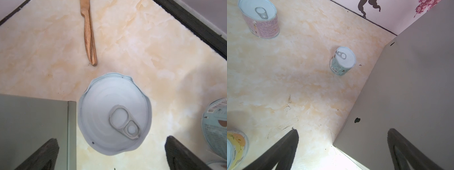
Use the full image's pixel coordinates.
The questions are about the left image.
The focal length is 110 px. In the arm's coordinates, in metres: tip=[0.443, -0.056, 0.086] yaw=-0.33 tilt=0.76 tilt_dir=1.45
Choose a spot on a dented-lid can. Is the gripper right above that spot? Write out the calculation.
Dented-lid can: at (114, 112)
Where the gripper would land: (112, 139)
Gap right in the picture ≈ 0.002 m
Gap up in the picture ≈ 0.023 m
Picture right, in the arm's axes = (cos(yaw), sin(yaw)) = (cos(-0.33), sin(-0.33)) = (0.946, -0.324)
Picture up, in the arm's axes = (-sin(yaw), cos(yaw)) = (0.324, 0.946)
Move = gap right × picture right + gap up × picture up = 0.002 × (0.946, -0.324) + 0.023 × (0.324, 0.946) = (0.009, 0.021) m
Target = tip + move = (0.443, -0.056) + (0.009, 0.021) = (0.452, -0.035) m
Length of the move = √(0.009² + 0.021²) = 0.023 m
Lined up (within 0.02 m)? 0.023 ≥ 0.02, so no
